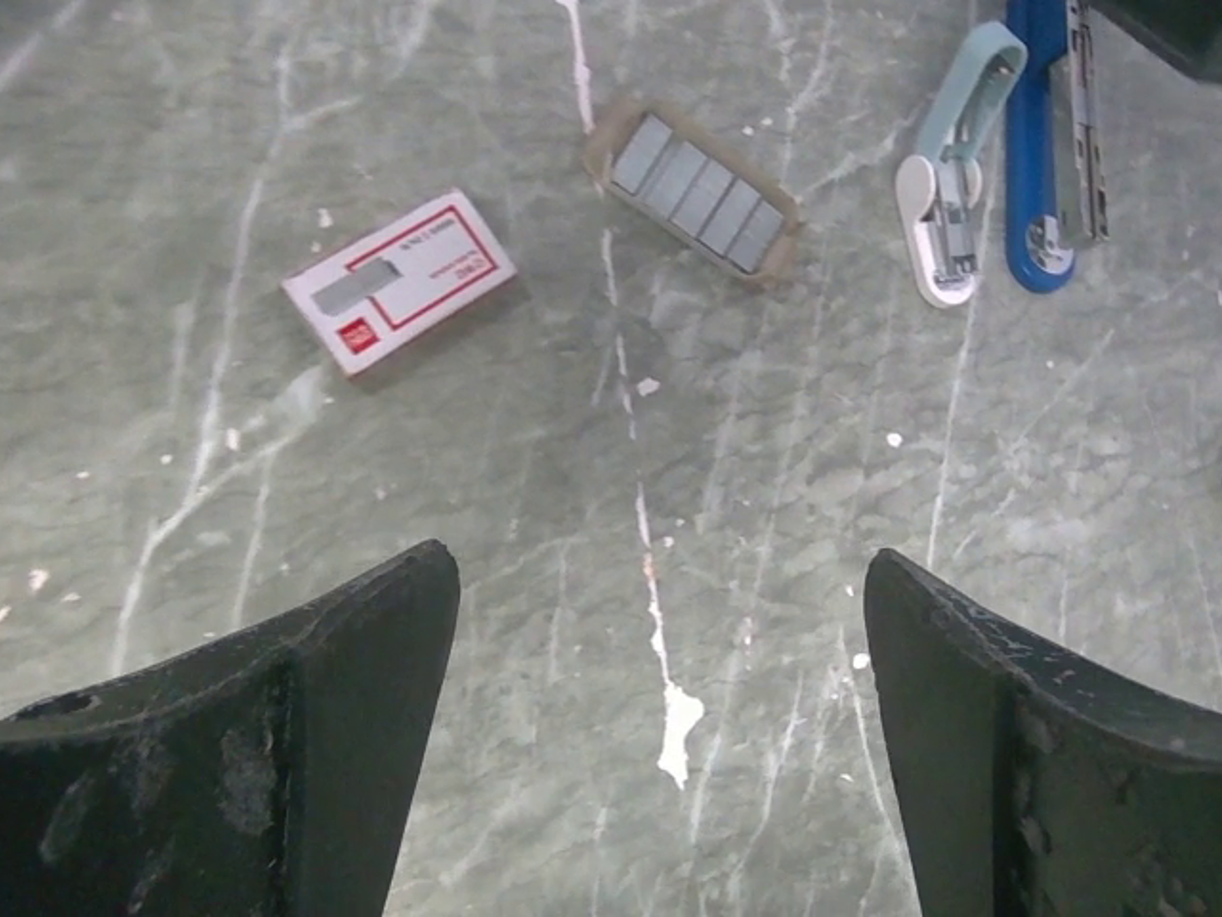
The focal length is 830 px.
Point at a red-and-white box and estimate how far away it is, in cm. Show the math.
Position in the image: (409, 276)
Edge pixels: (316, 330), (485, 226)
Span in the image = √((485 - 316)² + (330 - 226)²) = 198 px
True span ≈ 6.7 cm
Depth = focal length · true span / span in the image = 830 · 6.7 / 198 = 28.1 cm
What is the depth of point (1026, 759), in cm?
7.8
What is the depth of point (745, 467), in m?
0.331
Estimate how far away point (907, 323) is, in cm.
36.7
